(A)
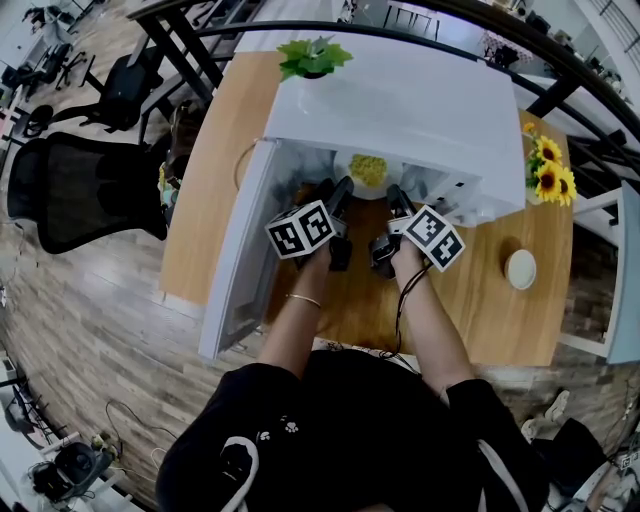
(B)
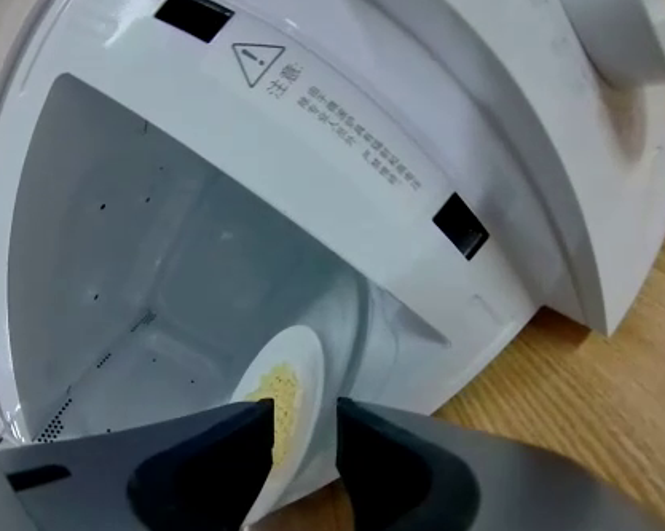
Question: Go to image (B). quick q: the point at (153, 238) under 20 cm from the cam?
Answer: No.

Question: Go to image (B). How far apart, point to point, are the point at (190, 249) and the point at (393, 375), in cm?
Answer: 29.8 cm.

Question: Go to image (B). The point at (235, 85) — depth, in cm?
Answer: 5.0 cm.

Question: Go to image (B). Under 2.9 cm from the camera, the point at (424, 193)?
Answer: No.

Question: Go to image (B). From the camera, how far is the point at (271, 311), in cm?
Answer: 34.1 cm.

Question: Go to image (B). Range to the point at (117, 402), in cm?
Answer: 18.7 cm.

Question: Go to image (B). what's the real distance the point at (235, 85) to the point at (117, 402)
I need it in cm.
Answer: 33.0 cm.

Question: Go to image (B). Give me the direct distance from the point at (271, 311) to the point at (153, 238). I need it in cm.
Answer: 18.8 cm.

